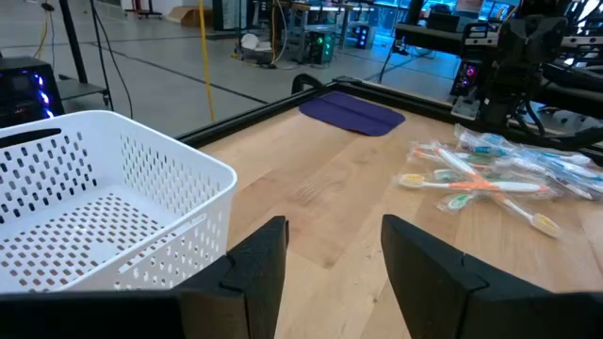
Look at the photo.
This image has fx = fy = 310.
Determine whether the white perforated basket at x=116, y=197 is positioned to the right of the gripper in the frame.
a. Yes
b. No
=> b.
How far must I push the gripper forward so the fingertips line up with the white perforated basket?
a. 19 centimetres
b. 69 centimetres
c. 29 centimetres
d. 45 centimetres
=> a.
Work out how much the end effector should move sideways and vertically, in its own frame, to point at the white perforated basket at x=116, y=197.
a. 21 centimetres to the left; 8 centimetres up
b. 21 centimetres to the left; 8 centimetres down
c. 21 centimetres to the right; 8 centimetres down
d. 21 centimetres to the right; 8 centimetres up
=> b.
